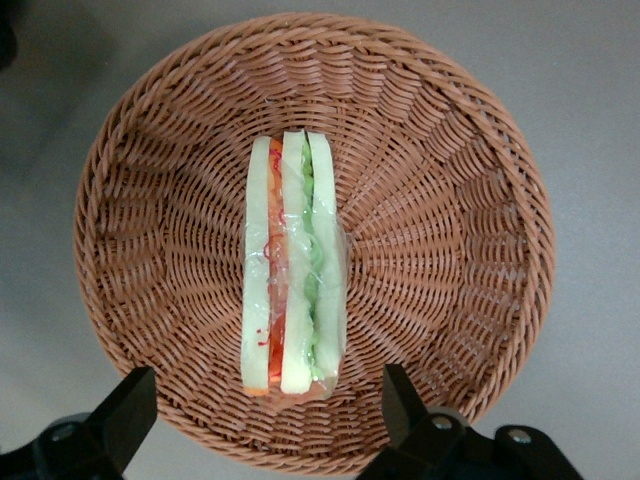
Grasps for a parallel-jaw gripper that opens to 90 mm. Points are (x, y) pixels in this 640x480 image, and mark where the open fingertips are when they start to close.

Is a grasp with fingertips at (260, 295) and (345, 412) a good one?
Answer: No

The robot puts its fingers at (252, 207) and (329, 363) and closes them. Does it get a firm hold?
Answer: No

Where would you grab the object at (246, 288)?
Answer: [[207, 293], [383, 283]]

